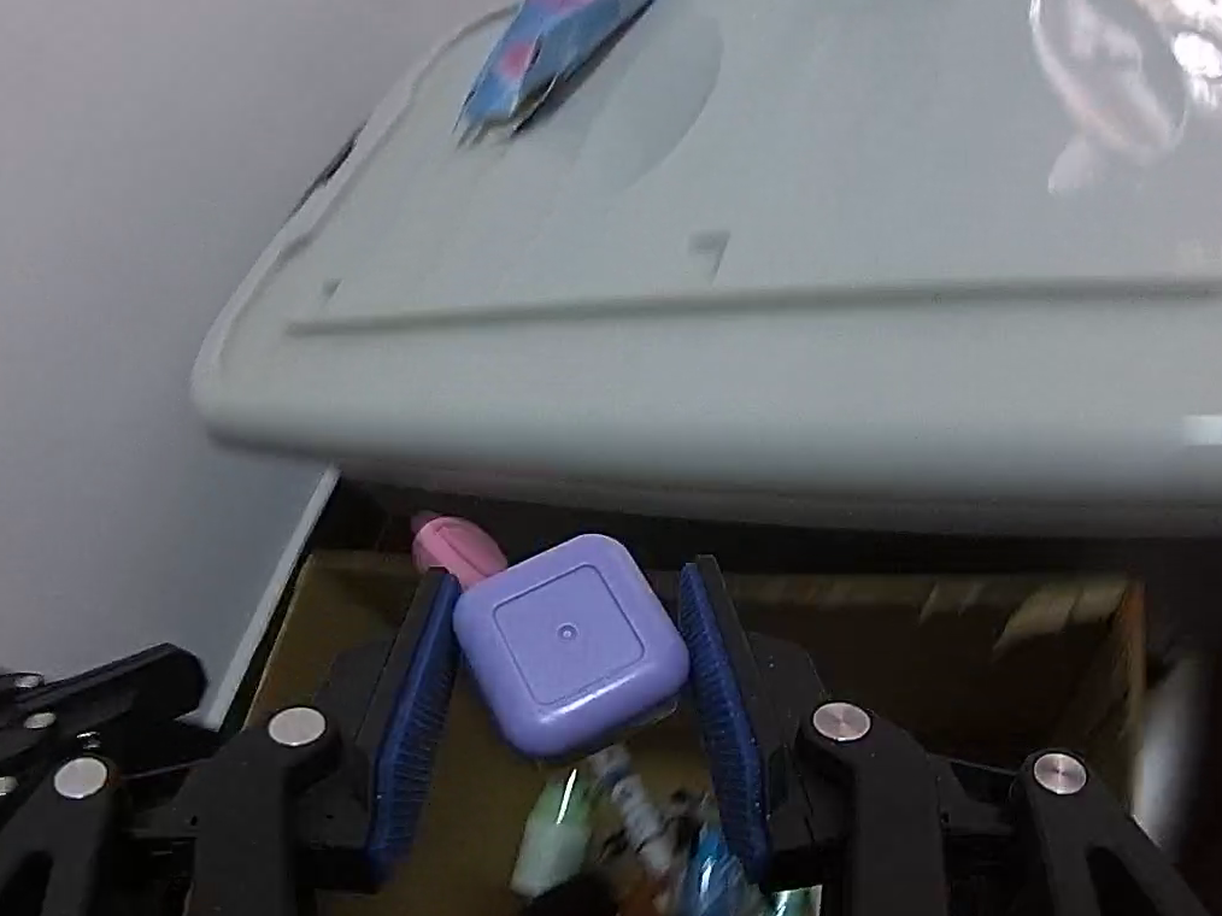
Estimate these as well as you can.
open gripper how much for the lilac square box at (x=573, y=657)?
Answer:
3.0 centimetres.
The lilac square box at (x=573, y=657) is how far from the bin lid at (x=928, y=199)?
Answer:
22.1 centimetres.
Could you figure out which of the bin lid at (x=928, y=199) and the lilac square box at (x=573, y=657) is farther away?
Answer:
The bin lid.
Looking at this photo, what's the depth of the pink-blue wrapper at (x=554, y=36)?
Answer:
39.5 centimetres.
